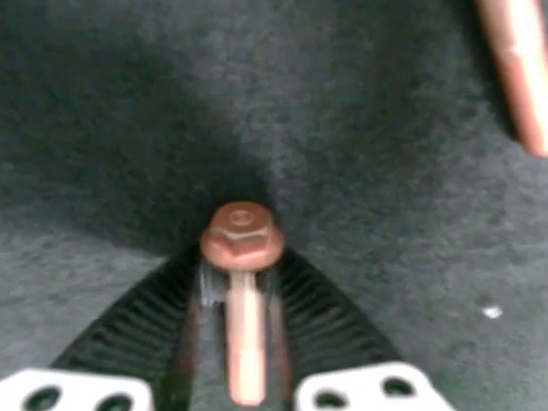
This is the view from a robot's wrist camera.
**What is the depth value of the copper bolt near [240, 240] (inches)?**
The copper bolt near [240, 240] sits about 4.3in away.

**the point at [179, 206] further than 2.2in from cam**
yes

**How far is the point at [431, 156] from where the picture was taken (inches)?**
The depth is 4.2in.

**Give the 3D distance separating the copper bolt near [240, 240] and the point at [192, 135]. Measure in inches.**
My estimate is 1.1in.

